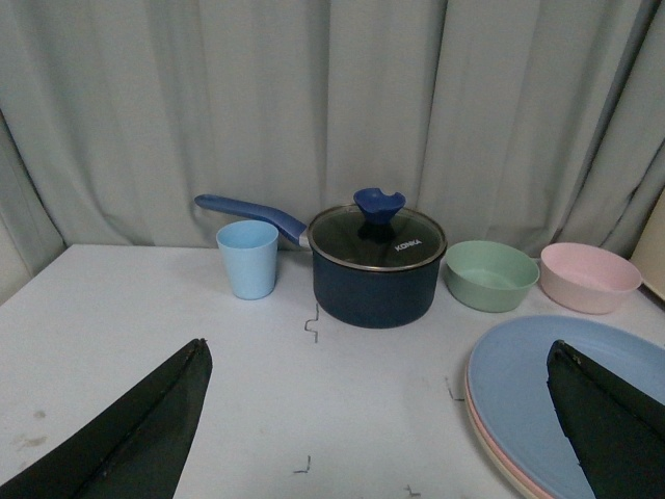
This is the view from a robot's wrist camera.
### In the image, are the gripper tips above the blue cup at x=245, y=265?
Nope

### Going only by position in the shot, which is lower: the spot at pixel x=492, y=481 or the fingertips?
The spot at pixel x=492, y=481

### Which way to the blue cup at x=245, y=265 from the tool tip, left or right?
Left

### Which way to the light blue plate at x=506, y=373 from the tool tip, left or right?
Right

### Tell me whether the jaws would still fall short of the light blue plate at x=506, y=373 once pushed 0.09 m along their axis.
Yep

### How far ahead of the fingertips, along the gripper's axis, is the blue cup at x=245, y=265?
35.2 cm

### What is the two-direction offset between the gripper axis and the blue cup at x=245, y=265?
11.3 cm to the left and 19.3 cm down

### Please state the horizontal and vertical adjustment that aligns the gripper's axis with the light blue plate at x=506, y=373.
17.0 cm to the right and 24.6 cm down

